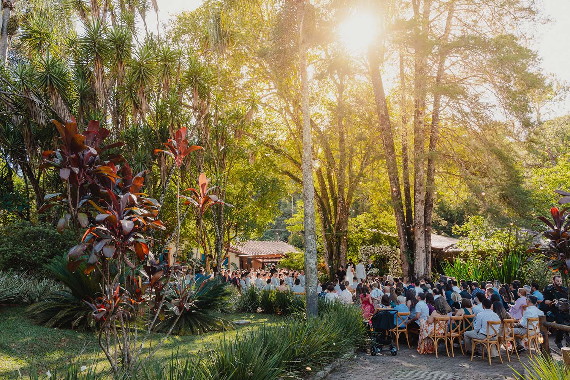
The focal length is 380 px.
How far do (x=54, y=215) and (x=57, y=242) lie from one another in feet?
8.93

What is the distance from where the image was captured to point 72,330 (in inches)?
306

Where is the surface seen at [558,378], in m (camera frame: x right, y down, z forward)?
(2.72, 1.88, 3.79)

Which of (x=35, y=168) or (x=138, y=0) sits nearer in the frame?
(x=35, y=168)

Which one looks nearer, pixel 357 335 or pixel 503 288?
pixel 357 335

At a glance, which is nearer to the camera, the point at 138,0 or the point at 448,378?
the point at 448,378

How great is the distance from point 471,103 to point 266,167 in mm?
11641

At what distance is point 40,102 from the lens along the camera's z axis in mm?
13102

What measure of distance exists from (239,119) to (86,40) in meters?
6.61

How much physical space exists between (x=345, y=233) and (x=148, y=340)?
46.2 feet

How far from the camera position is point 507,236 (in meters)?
17.7

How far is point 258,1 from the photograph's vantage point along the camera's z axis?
35.0 ft

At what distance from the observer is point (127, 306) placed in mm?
4504

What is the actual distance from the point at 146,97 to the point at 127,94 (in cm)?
69

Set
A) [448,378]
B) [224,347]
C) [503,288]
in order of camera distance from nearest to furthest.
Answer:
[224,347] < [448,378] < [503,288]

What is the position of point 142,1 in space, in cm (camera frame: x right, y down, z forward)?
(-731, -967, 1955)

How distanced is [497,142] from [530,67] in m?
2.72

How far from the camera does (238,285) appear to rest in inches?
636

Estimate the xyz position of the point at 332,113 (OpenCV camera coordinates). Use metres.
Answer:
(2.41, -3.88, 19.41)

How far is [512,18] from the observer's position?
14.7m

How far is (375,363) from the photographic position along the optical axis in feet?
25.8

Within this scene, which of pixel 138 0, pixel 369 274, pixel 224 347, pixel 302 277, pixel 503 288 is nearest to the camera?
pixel 224 347

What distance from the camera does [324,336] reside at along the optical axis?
689 cm
